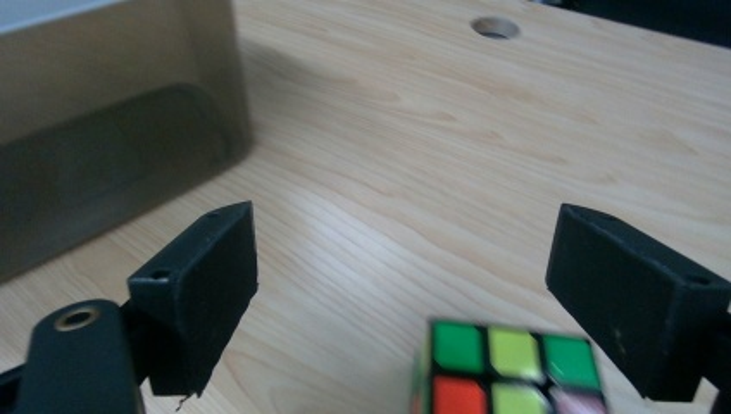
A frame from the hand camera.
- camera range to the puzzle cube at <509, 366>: 0.12 m
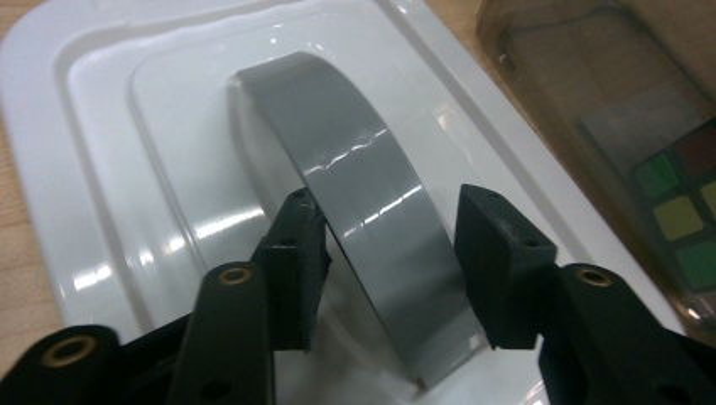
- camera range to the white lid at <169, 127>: 0.14 m
